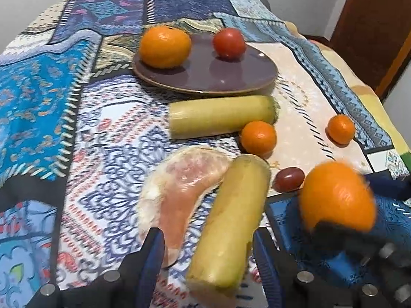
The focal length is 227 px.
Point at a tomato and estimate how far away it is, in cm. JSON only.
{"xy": [228, 43], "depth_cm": 28.2}
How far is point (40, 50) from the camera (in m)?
0.268
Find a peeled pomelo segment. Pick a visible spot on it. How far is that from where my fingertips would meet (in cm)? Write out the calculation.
Where the fingertips would meet: at (209, 234), depth ≈ 13.1 cm
Peeled pomelo segment: at (180, 192), depth ≈ 16.8 cm
Ahead = object depth - fingertip depth = 16.8 - 13.1 = 3.7 cm
Right of the fingertips ≈ -2.2 cm
Down from the fingertips ≈ -2.2 cm
Distance = √(ahead² + right² + down²) = √(3.7² + (-2.2)² + (-2.2)²) = 4.8 cm
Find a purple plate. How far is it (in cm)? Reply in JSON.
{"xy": [246, 75], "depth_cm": 28.1}
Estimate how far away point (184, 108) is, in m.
0.200
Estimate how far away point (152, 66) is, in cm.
25.6
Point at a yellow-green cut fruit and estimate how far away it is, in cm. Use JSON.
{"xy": [228, 225], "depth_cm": 13.9}
